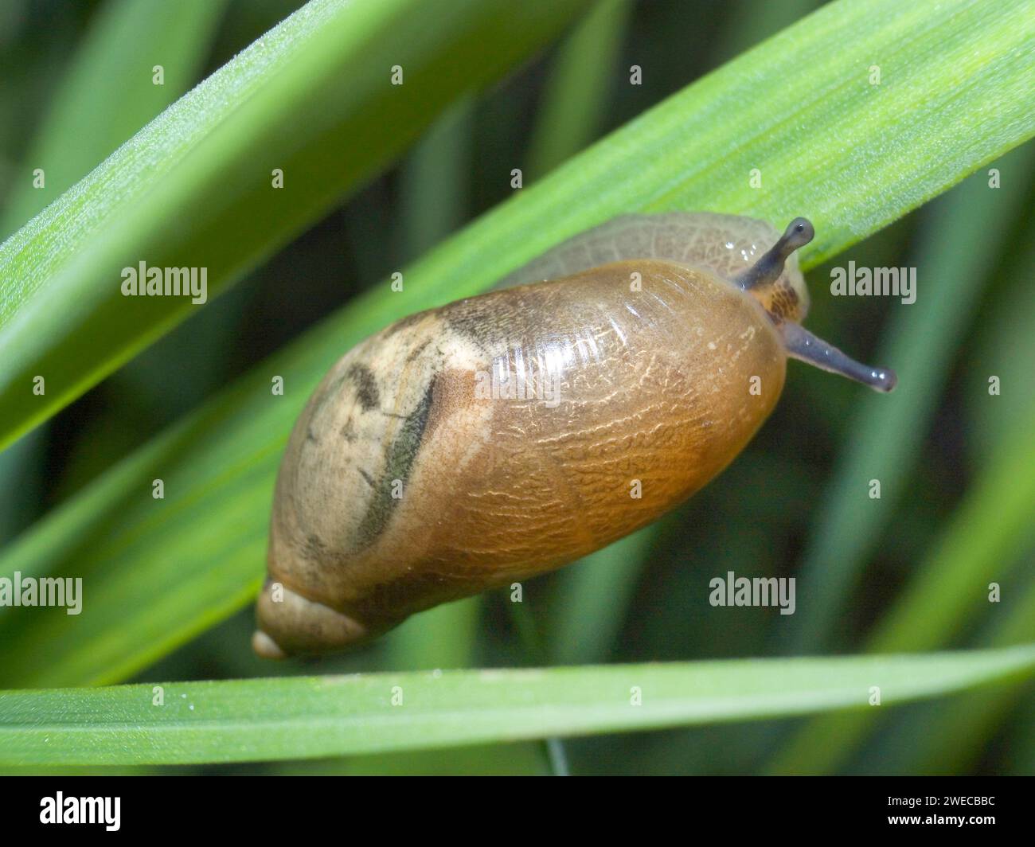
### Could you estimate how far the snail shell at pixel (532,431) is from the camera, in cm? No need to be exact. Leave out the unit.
3

